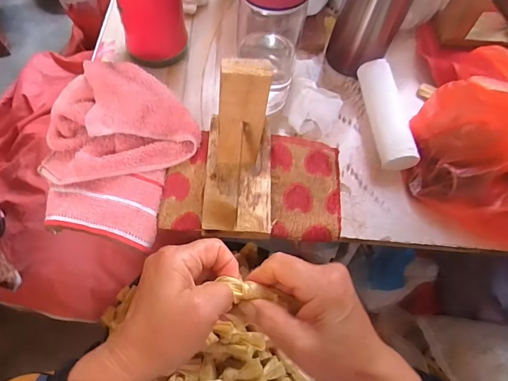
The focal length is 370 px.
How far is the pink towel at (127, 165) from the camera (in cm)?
42.4
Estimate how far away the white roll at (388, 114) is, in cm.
45.0
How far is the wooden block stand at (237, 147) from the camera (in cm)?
35.9
